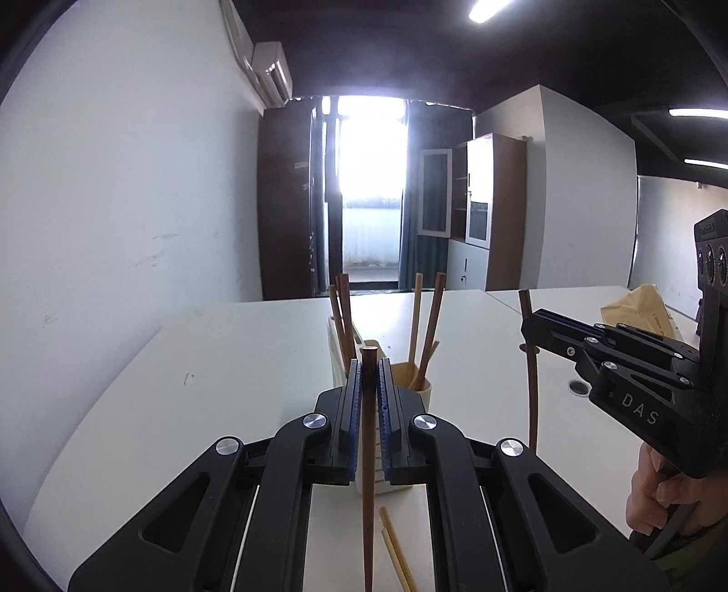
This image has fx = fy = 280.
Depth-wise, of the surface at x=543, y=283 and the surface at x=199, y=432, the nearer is the surface at x=199, y=432.
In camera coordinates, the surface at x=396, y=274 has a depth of 345.8 cm.
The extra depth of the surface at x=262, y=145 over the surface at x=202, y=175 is 83.5 cm.
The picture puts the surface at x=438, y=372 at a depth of 54.5 cm.
